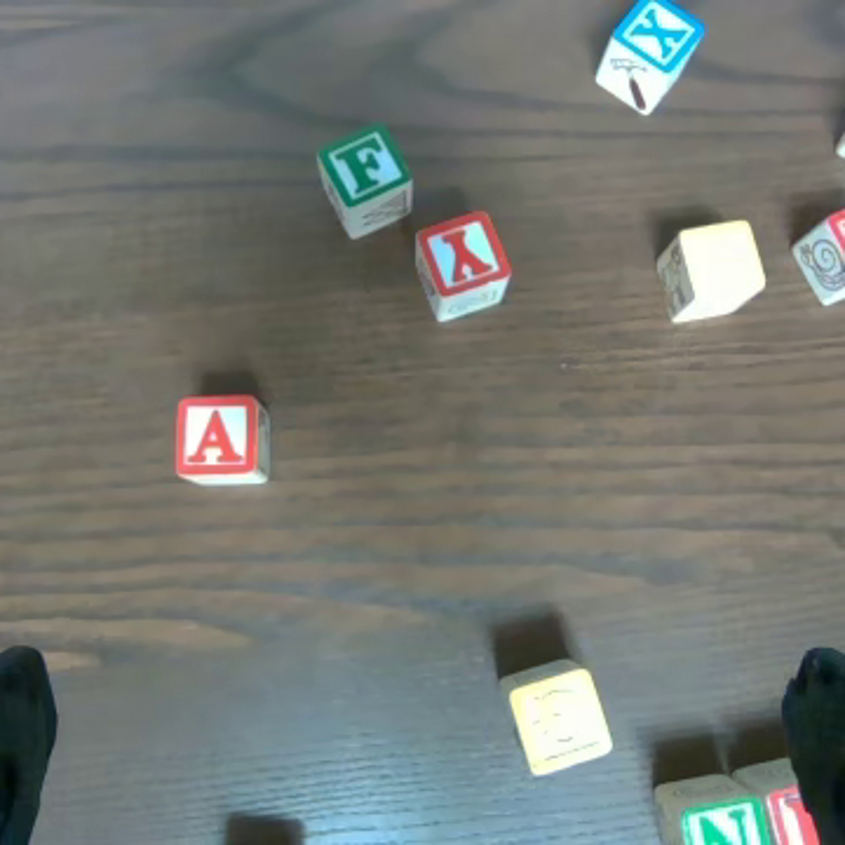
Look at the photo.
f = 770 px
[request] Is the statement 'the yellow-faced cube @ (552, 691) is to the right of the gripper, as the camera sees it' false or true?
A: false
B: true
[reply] B
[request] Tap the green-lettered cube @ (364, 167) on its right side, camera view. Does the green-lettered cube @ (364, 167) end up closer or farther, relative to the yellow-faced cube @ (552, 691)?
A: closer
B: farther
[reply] B
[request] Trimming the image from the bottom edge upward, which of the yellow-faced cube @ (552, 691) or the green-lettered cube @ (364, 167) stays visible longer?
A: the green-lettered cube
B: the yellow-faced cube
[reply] A
